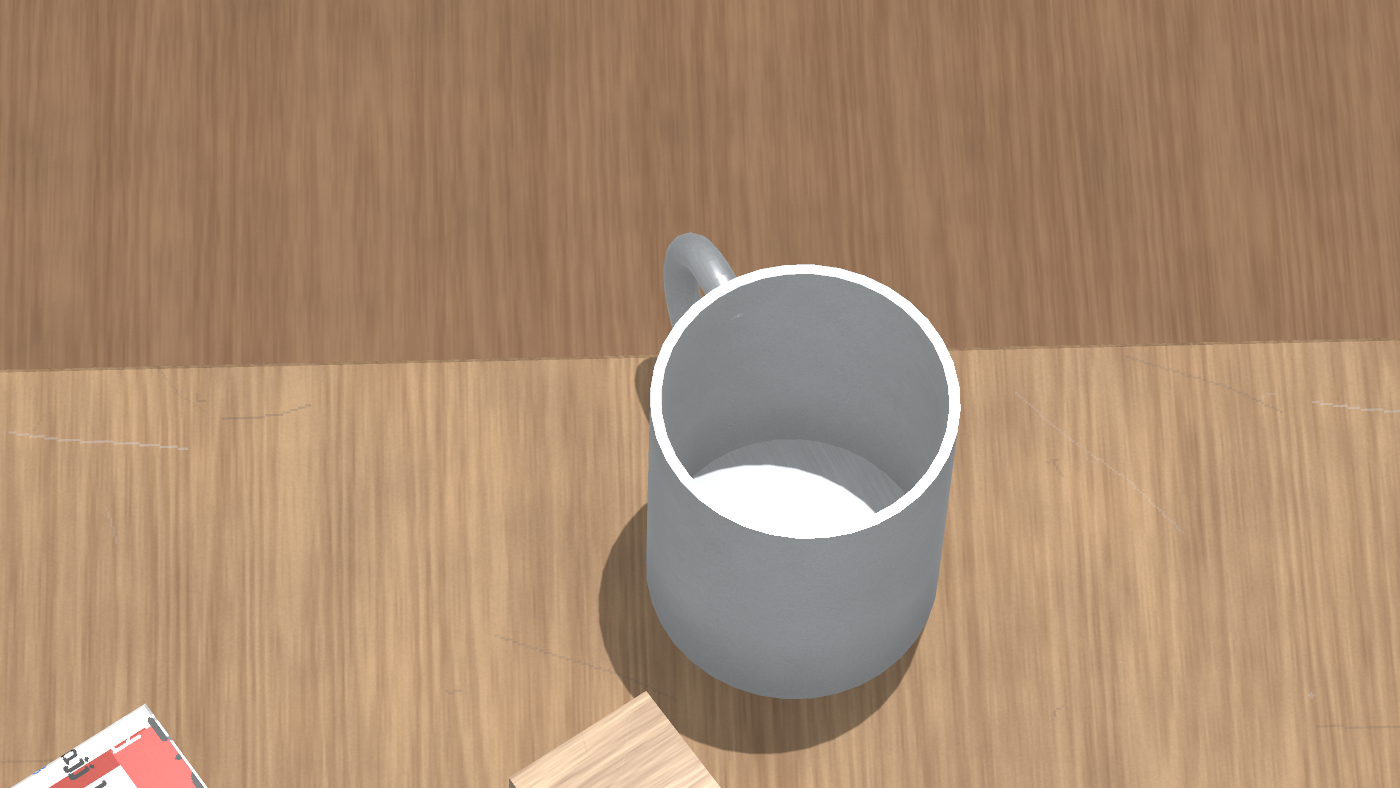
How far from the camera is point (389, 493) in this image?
1.60 m

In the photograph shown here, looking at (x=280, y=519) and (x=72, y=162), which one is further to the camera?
(x=72, y=162)

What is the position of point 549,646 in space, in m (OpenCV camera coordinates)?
(-0.043, 0.072, 1.580)

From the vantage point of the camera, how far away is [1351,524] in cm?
160.4

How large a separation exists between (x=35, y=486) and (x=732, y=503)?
20.2cm

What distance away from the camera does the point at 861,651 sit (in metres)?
1.56

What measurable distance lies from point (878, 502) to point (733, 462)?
4.4 centimetres

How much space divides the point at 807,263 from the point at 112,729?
1216 millimetres

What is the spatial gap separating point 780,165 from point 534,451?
98.1cm

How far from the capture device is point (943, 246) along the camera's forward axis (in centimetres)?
256.1

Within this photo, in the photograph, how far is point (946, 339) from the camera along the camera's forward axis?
253.8cm

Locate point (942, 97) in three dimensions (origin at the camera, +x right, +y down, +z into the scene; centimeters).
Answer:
(11.4, -13.9, 259.8)

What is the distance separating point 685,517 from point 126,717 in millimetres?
202

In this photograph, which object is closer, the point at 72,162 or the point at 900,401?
the point at 900,401

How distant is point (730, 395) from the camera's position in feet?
5.17

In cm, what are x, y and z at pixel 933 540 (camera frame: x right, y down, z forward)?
(6.5, 4.1, 153.4)

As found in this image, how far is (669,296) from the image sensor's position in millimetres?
1580

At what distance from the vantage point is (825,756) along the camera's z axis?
5.137 ft

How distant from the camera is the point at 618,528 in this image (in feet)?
5.24

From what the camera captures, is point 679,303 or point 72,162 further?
point 72,162

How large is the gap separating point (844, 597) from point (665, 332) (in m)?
1.02
